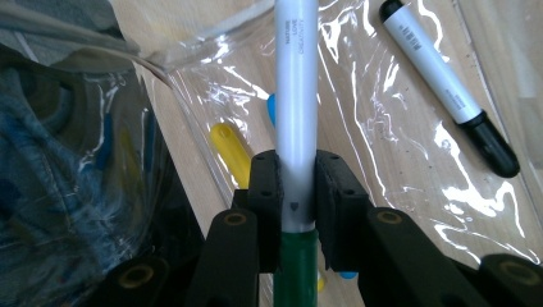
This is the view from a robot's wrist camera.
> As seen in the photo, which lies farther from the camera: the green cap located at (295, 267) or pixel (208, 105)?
Pixel (208, 105), by depth.
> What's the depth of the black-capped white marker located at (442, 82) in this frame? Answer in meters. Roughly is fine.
About 0.17 m.
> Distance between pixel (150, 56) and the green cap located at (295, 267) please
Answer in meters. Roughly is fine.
0.17 m or so.
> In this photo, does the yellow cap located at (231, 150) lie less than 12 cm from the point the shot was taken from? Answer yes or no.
no
